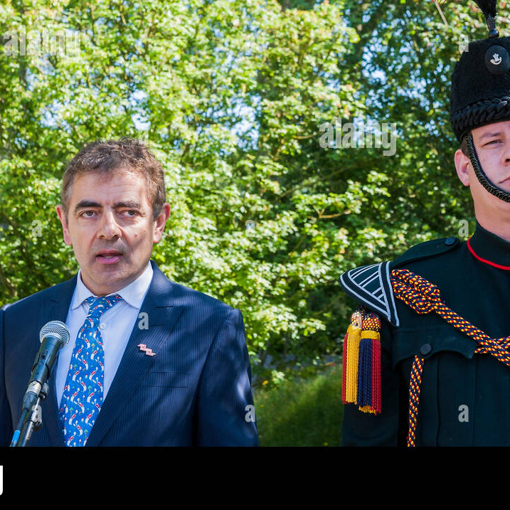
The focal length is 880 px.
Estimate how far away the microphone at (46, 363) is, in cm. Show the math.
Opposite edges: (54, 320), (35, 402)
Physical span parallel to the image plane ≈ 20.7 cm
Span in the image = √((54 - 35)² + (402 - 320)²) = 84 px
Distance = focal length · physical span / span in the image = 880 · 20.7 / 84 = 216.9 cm
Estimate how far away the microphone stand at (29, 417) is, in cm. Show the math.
Opposite edges: (39, 381), (20, 446)
Physical span parallel to the image plane ≈ 15.6 cm
Span in the image = √((39 - 20)² + (446 - 381)²) = 68 px
Distance = focal length · physical span / span in the image = 880 · 15.6 / 68 = 201.9 cm
